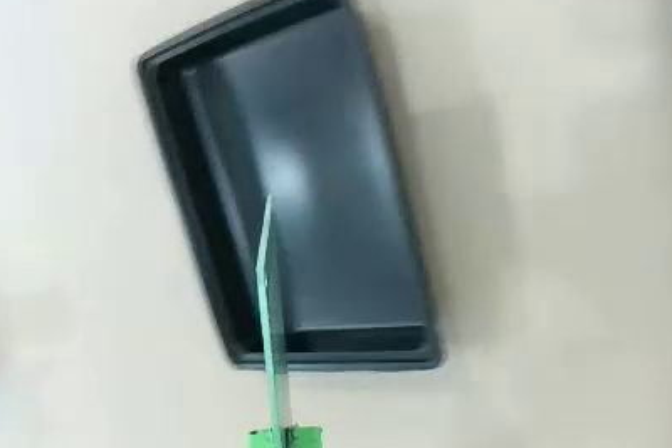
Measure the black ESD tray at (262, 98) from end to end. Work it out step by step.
True span: about 18.9 cm
Edge pixels: (238, 9), (344, 367)
Apparent span = sqrt((344 - 238)^2 + (367 - 9)^2) = 373 px
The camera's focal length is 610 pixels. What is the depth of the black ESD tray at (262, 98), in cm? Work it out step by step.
Distance = focal length * true span / apparent span = 610 * 18.9 / 373 = 30.9 cm
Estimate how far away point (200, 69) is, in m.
0.32
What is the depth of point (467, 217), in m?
0.28
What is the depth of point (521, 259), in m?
0.27
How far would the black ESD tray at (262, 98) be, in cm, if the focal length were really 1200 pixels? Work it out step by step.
Distance = focal length * true span / apparent span = 1200 * 18.9 / 373 = 60.8 cm
